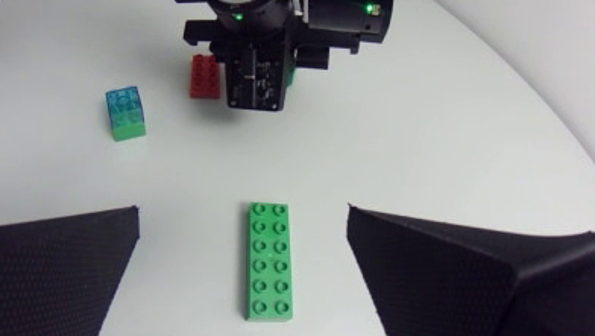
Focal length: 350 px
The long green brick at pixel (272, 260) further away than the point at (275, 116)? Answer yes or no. No
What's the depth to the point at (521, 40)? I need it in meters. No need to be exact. 0.58 meters
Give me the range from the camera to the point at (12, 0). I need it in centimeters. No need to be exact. 37 centimeters
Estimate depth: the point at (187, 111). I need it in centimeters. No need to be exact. 34 centimeters
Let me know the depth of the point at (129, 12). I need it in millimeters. 409 millimeters
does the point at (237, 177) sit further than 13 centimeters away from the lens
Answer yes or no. Yes
